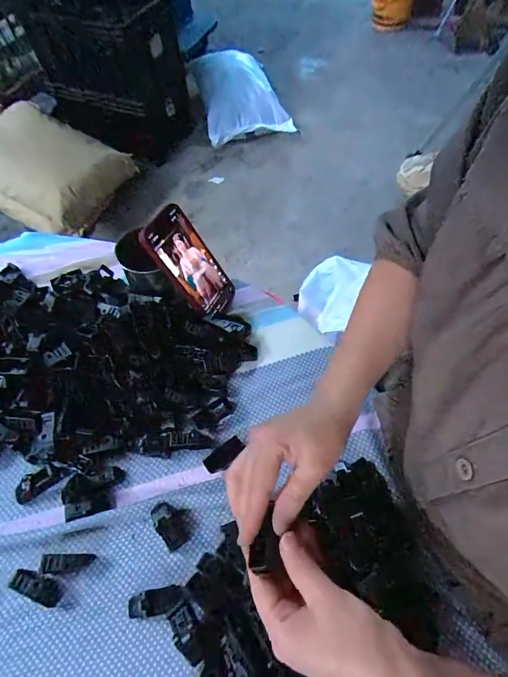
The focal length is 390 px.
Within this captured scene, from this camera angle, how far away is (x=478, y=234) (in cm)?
22.3

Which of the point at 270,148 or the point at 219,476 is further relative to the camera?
the point at 270,148

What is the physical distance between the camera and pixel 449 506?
0.881 feet

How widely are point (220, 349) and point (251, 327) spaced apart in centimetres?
6.2

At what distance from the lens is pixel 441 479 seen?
0.268 meters

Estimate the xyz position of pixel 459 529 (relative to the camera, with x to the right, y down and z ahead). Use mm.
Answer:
(138, 128, 262)

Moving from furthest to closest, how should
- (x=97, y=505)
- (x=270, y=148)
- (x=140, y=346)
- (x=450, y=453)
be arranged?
(x=270, y=148)
(x=140, y=346)
(x=97, y=505)
(x=450, y=453)

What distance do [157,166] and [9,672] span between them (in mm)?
2038

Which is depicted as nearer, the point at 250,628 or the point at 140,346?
the point at 250,628

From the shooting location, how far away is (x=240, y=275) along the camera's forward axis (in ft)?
5.877

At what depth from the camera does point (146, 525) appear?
0.431 m

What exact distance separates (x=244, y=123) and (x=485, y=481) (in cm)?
231.0

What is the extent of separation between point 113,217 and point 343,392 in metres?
1.844

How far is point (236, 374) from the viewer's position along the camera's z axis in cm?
52.5

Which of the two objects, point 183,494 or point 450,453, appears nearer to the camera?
point 450,453

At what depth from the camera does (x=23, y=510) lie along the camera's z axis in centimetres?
44.5

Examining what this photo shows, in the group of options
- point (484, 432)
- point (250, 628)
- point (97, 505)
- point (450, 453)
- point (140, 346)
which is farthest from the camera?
point (140, 346)

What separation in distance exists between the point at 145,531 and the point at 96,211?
1727mm

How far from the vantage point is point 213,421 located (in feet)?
1.602

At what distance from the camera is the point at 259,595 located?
10.66 inches

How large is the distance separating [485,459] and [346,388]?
4.89 inches

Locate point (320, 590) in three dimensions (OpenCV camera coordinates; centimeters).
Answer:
(4.4, 16.6, 25.7)

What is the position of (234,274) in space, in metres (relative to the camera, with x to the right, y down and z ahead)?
(-0.088, -0.291, 1.779)
